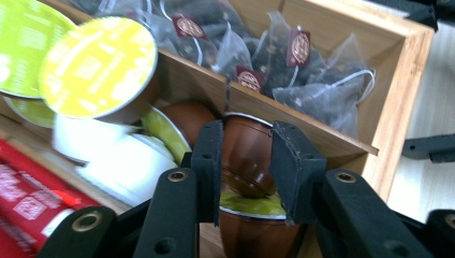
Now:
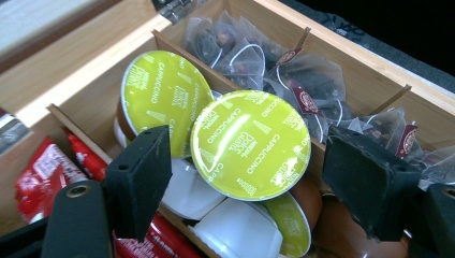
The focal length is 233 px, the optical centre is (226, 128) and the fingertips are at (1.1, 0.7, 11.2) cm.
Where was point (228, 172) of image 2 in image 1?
[71, 96]
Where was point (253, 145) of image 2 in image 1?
[96, 67]
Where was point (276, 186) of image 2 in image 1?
[117, 100]
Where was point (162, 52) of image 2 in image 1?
out of view
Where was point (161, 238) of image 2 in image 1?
[29, 174]
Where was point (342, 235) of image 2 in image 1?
[234, 151]
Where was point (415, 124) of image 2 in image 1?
[303, 29]
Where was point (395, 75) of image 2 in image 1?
out of view
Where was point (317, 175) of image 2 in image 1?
[207, 98]
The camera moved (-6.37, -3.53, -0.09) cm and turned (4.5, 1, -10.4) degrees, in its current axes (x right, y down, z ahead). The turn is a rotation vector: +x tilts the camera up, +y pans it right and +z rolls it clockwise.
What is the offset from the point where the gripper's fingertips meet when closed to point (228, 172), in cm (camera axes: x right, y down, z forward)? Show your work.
In image 1: (71, 96)
Lens distortion: small
Corrected for the turn = (71, 96) rotated by (-4.5, -1, 10.4) degrees = (74, 86)
Disparity in x = 74 - 228 = -154 px
Pixels from centre = 74 - 226 = -152 px
Depth = (focal length × move right - pixels from centre × move ahead) / disparity = (233 × (-6.37) - (-152) × (-0.09)) / (-154) = (-1484.21 - 13.68) / (-154) = -1497.89 / (-154) = 9.7 cm
Right of the camera = (x - centre x) × depth / focal length = (228 - 226) × 9.7 / 233 = 0.1 cm
Down from the camera = (y - centre y) × depth / focal length = (172 - 128) × 9.7 / 233 = 1.8 cm
From the fingertips = (right, down, depth) - fingertips = (0.1, 1.8, 9.7) - (1.1, 0.7, 11.2) = (-1.0, 1.1, -1.5) cm
Would the fingertips close on that exact spot? yes
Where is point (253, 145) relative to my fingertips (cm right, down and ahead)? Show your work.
In image 1: (96, 67)
Lens distortion: small
Corrected for the turn = (96, 67) rotated by (-4.5, -1, 10.4) degrees = (105, 63)
Disparity in x = 105 - 253 = -148 px
Pixels from centre = 105 - 226 = -121 px
Depth = (focal length × move right - pixels from centre × move ahead) / disparity = (233 × (-6.37) - (-121) × (-0.09)) / (-148) = (-1484.21 - 10.89) / (-148) = -1495.1 / (-148) = 10.1 cm
Right of the camera = (x - centre x) × depth / focal length = (253 - 226) × 10.1 / 233 = 1.2 cm
Down from the camera = (y - centre y) × depth / focal length = (145 - 128) × 10.1 / 233 = 0.7 cm
From the fingertips = (right, down, depth) - fingertips = (1.2, 0.7, 10.1) - (1.1, 0.7, 11.2) = (0.1, 0.0, -1.1) cm
Would the fingertips close on that exact spot? yes
